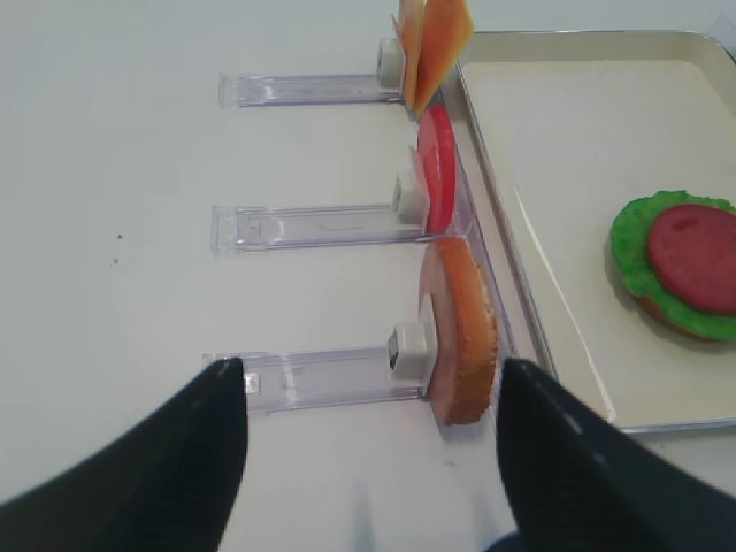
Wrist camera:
Input: what depth is the spot at pixel column 600, row 520 at
In cm, please.
Output: Around 7.3 cm.
Input: Tell me how far it is between the spot at pixel column 493, row 245 and the spot at pixel column 700, row 472. In cm, please.
Output: Roughly 17.8 cm in a straight line.
Input: Estimate the distance that separates the spot at pixel column 355, row 216 and the spot at pixel column 98, row 377. In cm, please.
Output: 19.3 cm or so.
Input: What's the as-the-crow-flies distance from the spot at pixel column 365, row 465 to the spot at pixel column 600, row 520 (cm)?
Output: roughly 24.8 cm
Input: Estimate how far from the lens the spot at pixel column 439, row 51 is. In cm, please.
Output: I'd say 42.7 cm.
Input: depth from camera for the spot at pixel column 365, row 465
In cm, please.
Output: Approximately 30.5 cm.
Input: Find out if the spot at pixel column 700, row 472 is farther than 13 cm from the camera
Yes or no?
Output: yes
